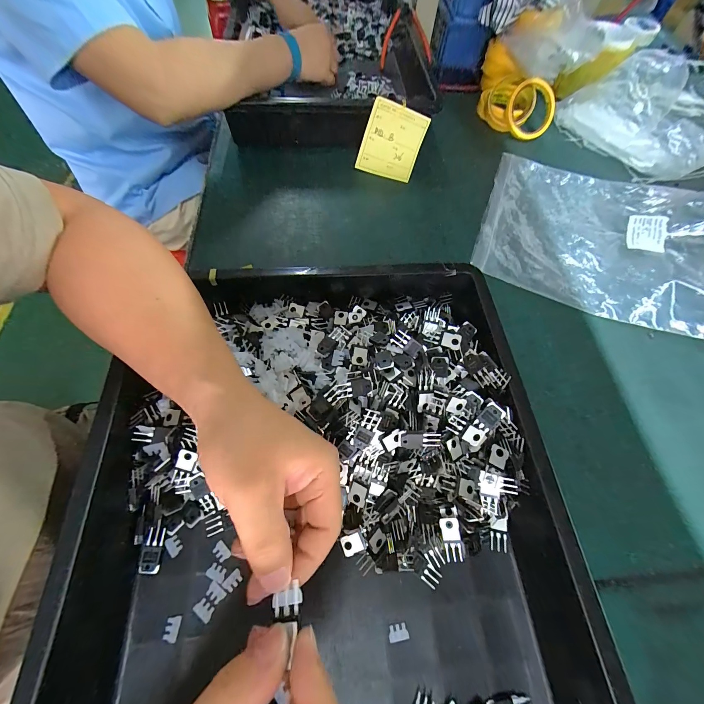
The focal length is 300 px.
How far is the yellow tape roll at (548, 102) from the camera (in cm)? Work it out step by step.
Edges: (529, 78), (529, 140)
Real span: about 12.3 cm
Apparent span = 140 - 78 = 62 px
Distance = focal length * real span / apparent span = 300 * 12.3 / 62 = 59.5 cm
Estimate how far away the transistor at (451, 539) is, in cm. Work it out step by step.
Edges: (446, 516), (455, 562)
Real span: about 4.1 cm
Apparent span = sqrt((455 - 446)^2 + (562 - 516)^2) = 47 px
Distance = focal length * real span / apparent span = 300 * 4.1 / 47 = 26.2 cm
